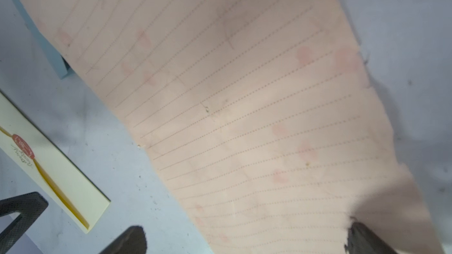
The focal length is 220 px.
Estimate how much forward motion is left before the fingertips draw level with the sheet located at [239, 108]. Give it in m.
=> The sheet located at [239, 108] is 0.030 meters ahead.
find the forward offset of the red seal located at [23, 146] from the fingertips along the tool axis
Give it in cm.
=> Roughly 12.8 centimeters ahead of the tips.
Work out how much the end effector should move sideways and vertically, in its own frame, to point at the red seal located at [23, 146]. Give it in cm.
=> It's 23.8 centimeters to the left and 4.7 centimeters down in the gripper's frame.
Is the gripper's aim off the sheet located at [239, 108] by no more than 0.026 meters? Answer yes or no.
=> No
